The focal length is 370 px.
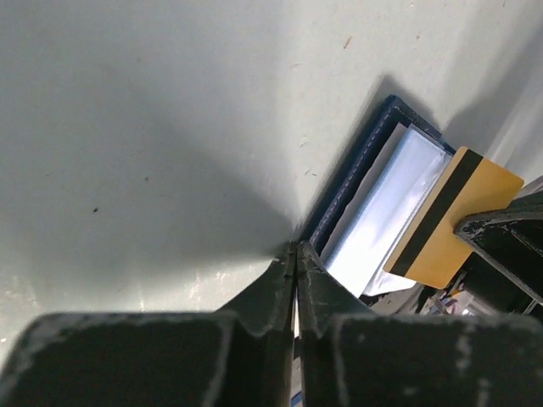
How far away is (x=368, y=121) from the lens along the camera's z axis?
140 millimetres

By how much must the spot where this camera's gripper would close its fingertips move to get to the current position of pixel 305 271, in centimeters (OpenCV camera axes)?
(0.1, 0.1, -4.0)

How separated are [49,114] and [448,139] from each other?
0.644 feet

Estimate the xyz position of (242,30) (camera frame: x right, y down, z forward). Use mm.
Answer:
(-7, -40, 86)

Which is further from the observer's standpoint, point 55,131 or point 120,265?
point 120,265

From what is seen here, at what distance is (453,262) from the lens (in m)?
0.229

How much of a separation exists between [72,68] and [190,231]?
54 mm

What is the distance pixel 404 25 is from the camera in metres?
0.123

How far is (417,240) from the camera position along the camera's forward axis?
0.209 metres

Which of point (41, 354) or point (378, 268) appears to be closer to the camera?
point (41, 354)

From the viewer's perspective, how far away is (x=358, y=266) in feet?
0.605

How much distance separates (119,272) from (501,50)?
0.213 m

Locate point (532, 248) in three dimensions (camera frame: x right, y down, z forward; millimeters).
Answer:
(161, 28, 213)

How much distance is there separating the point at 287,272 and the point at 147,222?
0.042 meters

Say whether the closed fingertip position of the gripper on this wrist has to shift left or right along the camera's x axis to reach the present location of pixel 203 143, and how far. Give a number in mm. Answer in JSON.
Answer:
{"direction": "left", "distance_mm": 27}

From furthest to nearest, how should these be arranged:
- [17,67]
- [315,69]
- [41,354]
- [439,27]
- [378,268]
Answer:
[378,268] > [439,27] > [315,69] > [17,67] > [41,354]

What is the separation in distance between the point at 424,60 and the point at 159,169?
0.114m

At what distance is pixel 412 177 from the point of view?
0.565ft

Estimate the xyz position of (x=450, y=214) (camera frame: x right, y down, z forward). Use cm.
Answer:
(10.6, 0.7, 20.9)

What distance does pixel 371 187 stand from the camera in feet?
0.515

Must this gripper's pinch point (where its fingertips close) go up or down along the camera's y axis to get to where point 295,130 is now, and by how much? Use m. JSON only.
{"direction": "up", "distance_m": 0.043}

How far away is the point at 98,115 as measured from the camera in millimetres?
76

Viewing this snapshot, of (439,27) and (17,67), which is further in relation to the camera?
(439,27)

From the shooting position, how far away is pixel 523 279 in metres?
0.216

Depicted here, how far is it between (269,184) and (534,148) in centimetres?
38.2

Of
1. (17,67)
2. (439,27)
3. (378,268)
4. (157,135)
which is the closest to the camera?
(17,67)

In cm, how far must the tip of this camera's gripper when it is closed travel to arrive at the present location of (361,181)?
4.0
